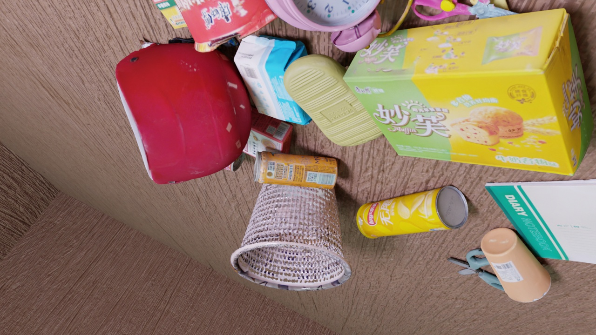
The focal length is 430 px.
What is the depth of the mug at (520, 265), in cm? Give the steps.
Opposite edges: (487, 233), (541, 298)
Physical span across the view: about 14.4 cm
Span in pixels = sqrt((541 - 487)^2 + (298 - 233)^2) = 85 px
Distance from the camera = focal length * physical span / span in pixels = 430 * 14.4 / 85 = 72.8 cm
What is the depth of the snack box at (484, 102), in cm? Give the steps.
Opposite edges: (343, 79), (585, 80)
Physical span across the view: about 25.7 cm
Span in pixels = sqrt((585 - 343)^2 + (80 - 79)^2) = 242 px
Distance from the camera = focal length * physical span / span in pixels = 430 * 25.7 / 242 = 45.7 cm
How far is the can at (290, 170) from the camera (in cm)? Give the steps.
Opposite edges: (254, 166), (337, 174)
Physical span across the view: about 15.0 cm
Span in pixels = sqrt((337 - 254)^2 + (174 - 166)^2) = 83 px
Distance from the camera = focal length * physical span / span in pixels = 430 * 15.0 / 83 = 77.7 cm
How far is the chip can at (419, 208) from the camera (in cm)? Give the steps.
Opposite edges: (357, 226), (467, 203)
Physical span across the view: about 20.0 cm
Span in pixels = sqrt((467 - 357)^2 + (226 - 203)^2) = 112 px
Distance from the camera = focal length * physical span / span in pixels = 430 * 20.0 / 112 = 76.8 cm
